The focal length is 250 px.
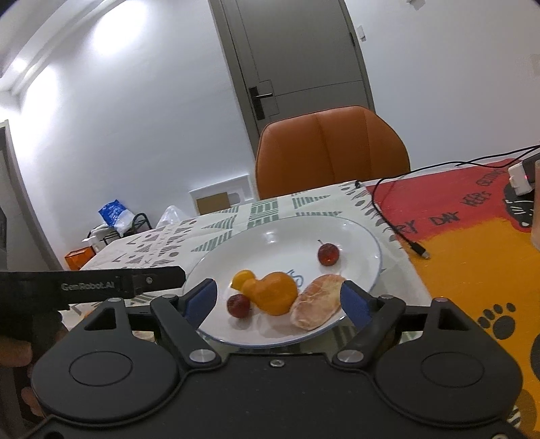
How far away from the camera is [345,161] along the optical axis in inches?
30.01

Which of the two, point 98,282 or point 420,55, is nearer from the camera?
point 98,282

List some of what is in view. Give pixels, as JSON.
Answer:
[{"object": "black cable", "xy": [417, 248]}]

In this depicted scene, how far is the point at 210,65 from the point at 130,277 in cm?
172.4

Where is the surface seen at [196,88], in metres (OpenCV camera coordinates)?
(-0.550, -0.922, 1.486)

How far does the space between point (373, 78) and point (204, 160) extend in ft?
4.217

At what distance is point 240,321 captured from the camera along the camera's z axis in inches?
9.05

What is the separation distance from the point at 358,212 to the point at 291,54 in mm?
1486

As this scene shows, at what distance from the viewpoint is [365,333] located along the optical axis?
0.067 m

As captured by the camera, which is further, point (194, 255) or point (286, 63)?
point (286, 63)

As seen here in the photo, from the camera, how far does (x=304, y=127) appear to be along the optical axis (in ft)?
2.476

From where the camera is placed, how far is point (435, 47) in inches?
24.50

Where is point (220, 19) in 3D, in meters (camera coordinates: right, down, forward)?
(-0.385, -1.392, 1.268)

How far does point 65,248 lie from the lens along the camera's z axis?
6.641 ft

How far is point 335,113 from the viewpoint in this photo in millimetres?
758

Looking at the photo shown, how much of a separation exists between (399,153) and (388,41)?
789mm

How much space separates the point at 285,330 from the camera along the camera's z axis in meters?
0.208

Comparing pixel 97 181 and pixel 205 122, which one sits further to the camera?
pixel 97 181
